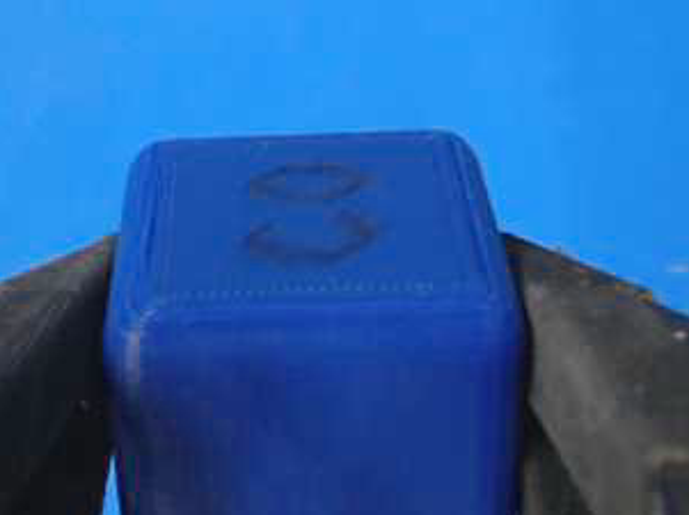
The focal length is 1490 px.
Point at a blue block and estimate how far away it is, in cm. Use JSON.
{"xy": [312, 383], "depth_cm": 12.2}
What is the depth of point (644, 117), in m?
0.39
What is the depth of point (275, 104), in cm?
37.6
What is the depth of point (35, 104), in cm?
36.6
